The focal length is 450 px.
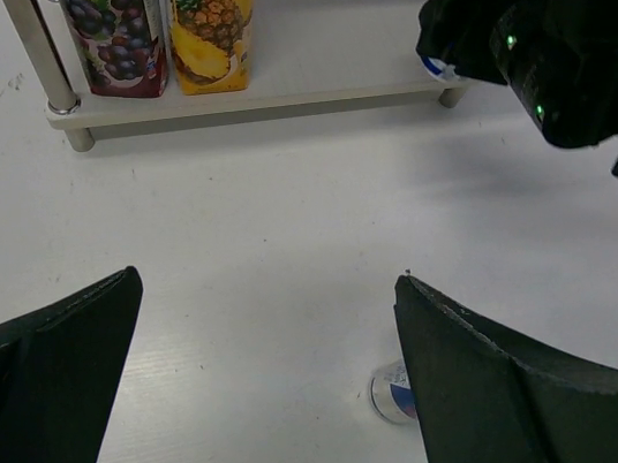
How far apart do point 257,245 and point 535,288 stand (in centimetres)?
30.8

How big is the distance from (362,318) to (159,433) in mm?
215

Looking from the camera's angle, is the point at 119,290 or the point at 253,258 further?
the point at 253,258

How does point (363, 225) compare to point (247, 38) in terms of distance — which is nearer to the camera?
point (247, 38)

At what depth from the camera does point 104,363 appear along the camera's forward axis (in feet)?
0.39

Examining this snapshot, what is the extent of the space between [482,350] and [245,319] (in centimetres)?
36.5

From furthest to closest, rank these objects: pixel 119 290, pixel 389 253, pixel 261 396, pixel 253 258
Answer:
1. pixel 389 253
2. pixel 253 258
3. pixel 261 396
4. pixel 119 290

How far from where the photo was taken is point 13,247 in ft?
1.38

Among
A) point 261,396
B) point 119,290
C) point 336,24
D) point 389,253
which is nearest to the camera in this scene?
point 119,290

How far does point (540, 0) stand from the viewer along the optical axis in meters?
0.28

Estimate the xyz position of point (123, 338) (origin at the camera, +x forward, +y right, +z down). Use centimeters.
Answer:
(13.3, -5.6, 3.2)

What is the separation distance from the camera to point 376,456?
1.328ft

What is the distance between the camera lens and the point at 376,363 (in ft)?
1.44

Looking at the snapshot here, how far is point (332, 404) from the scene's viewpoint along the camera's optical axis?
0.42 metres

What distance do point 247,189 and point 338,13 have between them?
0.25m

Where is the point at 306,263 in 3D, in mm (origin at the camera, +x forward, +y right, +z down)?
(471, -3, 33)

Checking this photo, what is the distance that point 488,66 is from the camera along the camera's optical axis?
1.122 feet

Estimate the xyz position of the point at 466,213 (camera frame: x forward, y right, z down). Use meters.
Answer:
(0.533, 0.182, -0.021)

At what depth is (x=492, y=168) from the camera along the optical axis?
1.865 feet

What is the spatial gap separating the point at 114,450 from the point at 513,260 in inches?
17.56

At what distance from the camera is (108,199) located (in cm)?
46.0

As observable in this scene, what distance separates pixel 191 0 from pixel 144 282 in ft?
0.84

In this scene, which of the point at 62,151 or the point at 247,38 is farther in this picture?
the point at 62,151
